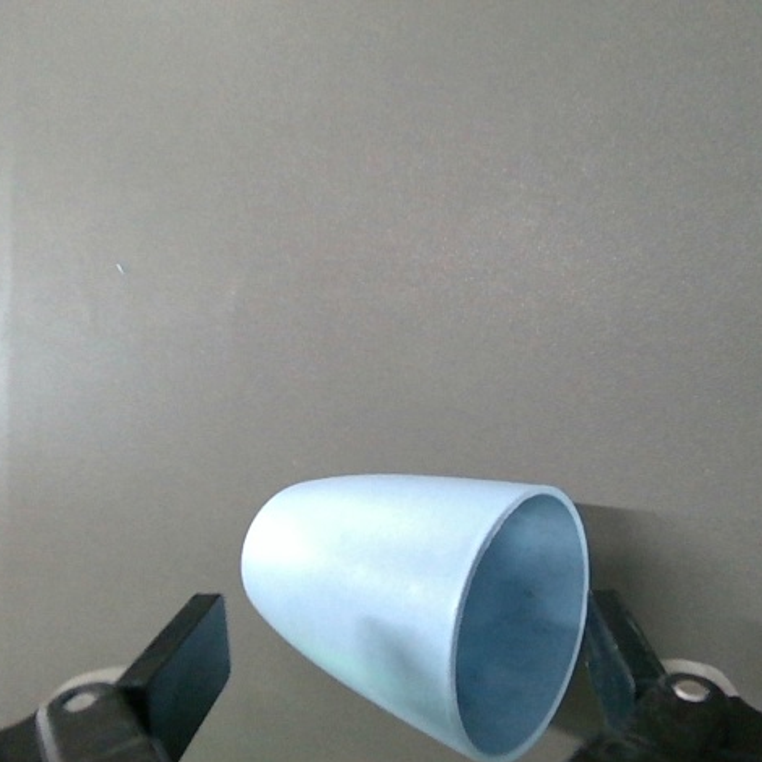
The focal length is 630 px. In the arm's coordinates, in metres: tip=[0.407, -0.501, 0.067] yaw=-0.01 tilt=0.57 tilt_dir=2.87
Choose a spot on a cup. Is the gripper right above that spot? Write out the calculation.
Cup: at (412, 608)
Where the gripper would land: (409, 633)
Gap right in the picture ≈ 0.002 m
Gap up in the picture ≈ 0.007 m
Picture right, in the arm's axes = (cos(yaw), sin(yaw)) = (cos(-0.01), sin(-0.01)) = (1.000, -0.010)
Picture up, in the arm's axes = (-sin(yaw), cos(yaw)) = (0.010, 1.000)
Move = gap right × picture right + gap up × picture up = 0.002 × (1.000, -0.010) + 0.007 × (0.010, 1.000) = (0.002, 0.007) m
Target = tip + move = (0.407, -0.501) + (0.002, 0.007) = (0.409, -0.494) m
Length of the move = √(0.002² + 0.007²) = 0.007 m
Lined up (within 0.02 m)? 0.007 < 0.02, so yes
